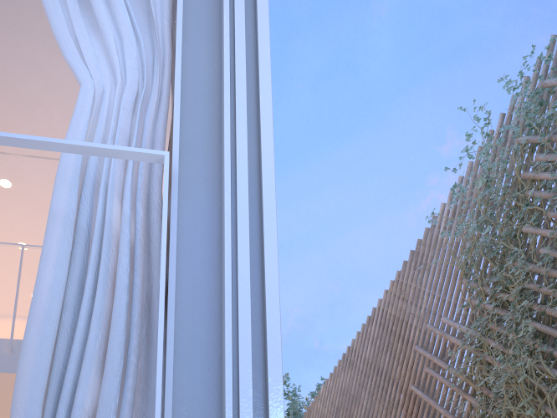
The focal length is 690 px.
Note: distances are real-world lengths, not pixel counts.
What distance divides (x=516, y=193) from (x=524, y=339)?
0.79 metres

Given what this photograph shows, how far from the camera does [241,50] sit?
4.46 ft

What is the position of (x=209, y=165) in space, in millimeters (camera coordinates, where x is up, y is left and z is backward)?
(65, 115, -1274)

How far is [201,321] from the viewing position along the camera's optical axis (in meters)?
1.06

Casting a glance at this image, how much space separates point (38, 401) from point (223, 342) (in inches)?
10.8

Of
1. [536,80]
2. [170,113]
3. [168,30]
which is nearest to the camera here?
[168,30]

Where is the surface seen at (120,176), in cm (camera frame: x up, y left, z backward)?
(5, 27, -129)

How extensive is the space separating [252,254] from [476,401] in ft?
8.96

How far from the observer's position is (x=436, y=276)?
14.4ft

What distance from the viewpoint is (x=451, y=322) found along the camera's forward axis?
12.9 feet

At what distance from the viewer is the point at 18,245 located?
3271 mm

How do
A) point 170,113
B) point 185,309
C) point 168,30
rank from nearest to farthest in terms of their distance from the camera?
point 185,309
point 168,30
point 170,113

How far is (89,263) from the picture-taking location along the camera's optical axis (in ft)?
3.77

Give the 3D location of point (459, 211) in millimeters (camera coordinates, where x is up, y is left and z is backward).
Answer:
(-12, -1065, -4324)

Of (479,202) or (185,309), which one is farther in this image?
(479,202)

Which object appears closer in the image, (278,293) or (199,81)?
(278,293)

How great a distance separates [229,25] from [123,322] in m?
0.60

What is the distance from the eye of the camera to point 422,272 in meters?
4.63

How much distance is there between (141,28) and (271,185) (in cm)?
57

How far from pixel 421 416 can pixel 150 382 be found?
3.45 meters

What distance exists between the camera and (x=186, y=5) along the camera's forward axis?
153 centimetres

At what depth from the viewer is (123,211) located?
3.97 ft

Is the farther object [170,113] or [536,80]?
[536,80]
